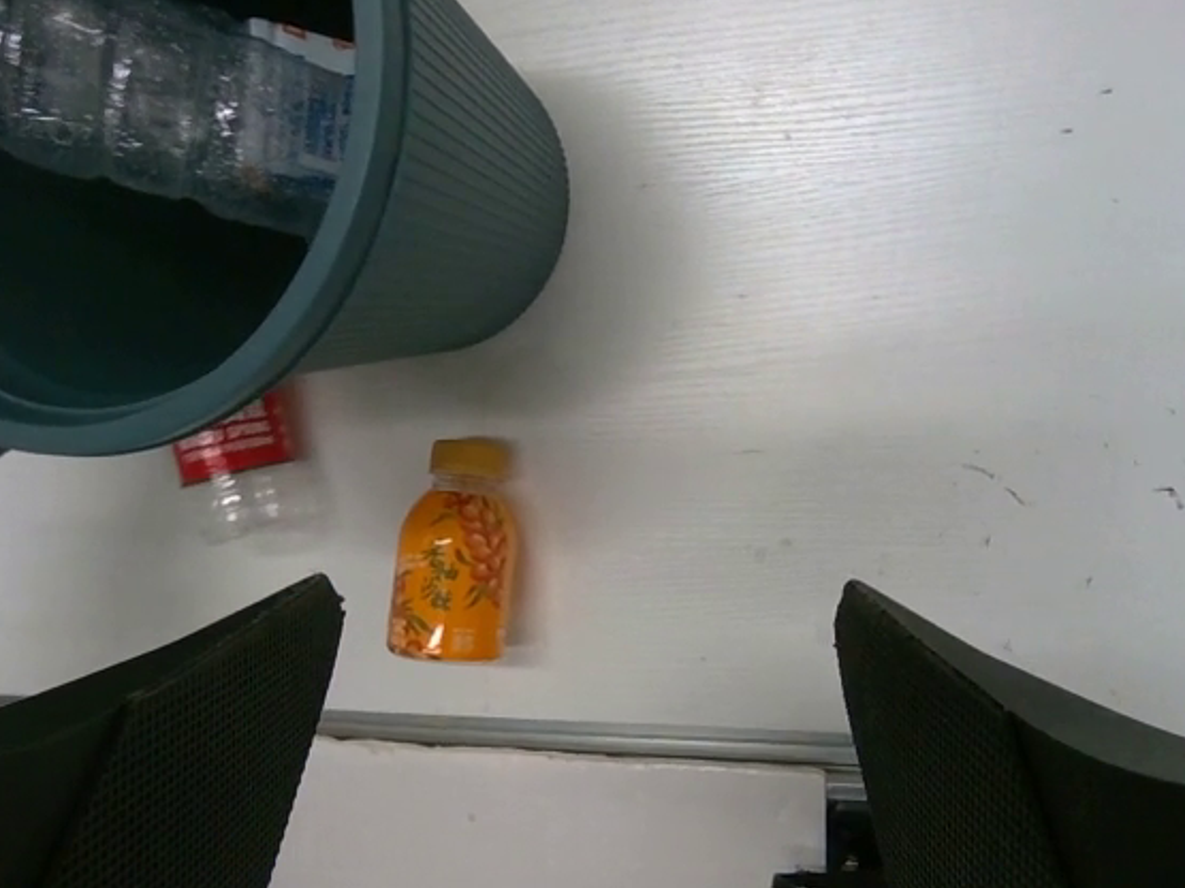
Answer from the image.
> If you measured straight from the orange bottle at (451, 579) to the red-label bottle at (250, 468) with a ruler, what would you get?
approximately 148 millimetres
> What width must the gripper clear to close on the orange bottle at (451, 579)?
approximately 66 millimetres
> Which one's further back, the bin at (451, 214) or the orange bottle at (451, 579)?
the orange bottle
> Give an estimate of the overall length of the orange bottle at (451, 579).
approximately 118 millimetres
